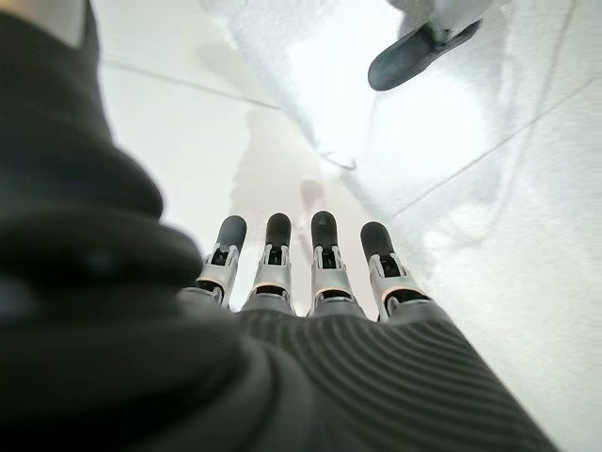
Input: Is pixel (369,151) in excess of 0.4m from the lens? Write 1 for yes and 0 for no.
Output: 1
Input: Depth reading at pixel (571,228)? Answer in meters. Roughly is fine. Leave out the unit.
Output: 0.47
Input: depth from camera for pixel (451,245)
Answer in meters. Roughly is fine. Leave out the unit.
Output: 0.54
Input: As seen in the photo, which lies farther from the camera: pixel (450,92) or pixel (281,81)?
Output: pixel (281,81)
Input: Using depth, how far is pixel (369,151) from pixel (571,228)? Answer in meters. Roughly is fine. Leave out the unit.
Output: 0.37
Input: Can you tell if pixel (534,178) is more than 0.32m away from the camera? Write 1 for yes and 0 for no.
Output: 1
